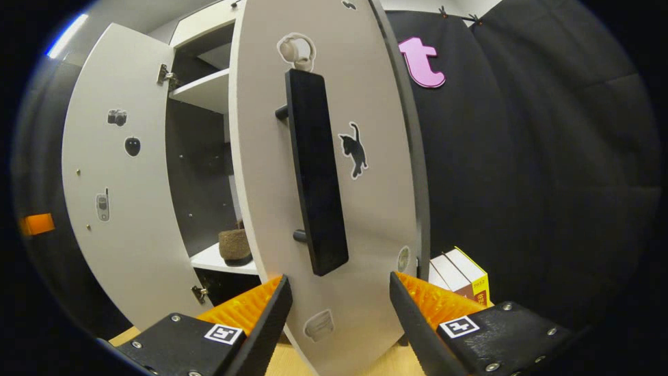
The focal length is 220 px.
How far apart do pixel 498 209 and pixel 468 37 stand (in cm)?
92.4

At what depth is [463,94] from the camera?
680 mm

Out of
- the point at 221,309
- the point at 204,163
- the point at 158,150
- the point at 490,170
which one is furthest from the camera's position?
the point at 490,170

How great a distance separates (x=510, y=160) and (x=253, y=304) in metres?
0.994

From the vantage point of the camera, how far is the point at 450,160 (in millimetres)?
705

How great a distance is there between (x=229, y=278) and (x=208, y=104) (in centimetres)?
56.9

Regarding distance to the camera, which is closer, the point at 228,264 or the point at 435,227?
the point at 228,264

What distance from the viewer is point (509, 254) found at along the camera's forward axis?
0.709m

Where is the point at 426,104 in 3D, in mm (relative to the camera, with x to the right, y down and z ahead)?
(335, -337, 687)

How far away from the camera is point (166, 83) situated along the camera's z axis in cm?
34.8

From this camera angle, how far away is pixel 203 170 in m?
0.522

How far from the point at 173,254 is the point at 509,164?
3.784 feet

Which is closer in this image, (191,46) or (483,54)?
(191,46)

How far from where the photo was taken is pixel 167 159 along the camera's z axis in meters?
0.383

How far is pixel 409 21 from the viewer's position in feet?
2.246

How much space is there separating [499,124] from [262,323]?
3.288 ft

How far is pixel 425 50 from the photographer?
647 mm

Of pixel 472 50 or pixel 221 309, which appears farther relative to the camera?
pixel 472 50

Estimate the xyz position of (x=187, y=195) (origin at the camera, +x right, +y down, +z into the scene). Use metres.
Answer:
(-0.357, 0.026, 0.451)

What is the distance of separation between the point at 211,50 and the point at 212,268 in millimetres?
648

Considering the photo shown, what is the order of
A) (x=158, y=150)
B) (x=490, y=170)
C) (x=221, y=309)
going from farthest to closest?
(x=490, y=170)
(x=158, y=150)
(x=221, y=309)

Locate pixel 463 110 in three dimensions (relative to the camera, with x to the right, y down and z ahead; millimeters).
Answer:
(497, -328, 684)

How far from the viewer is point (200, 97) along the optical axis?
1.434ft
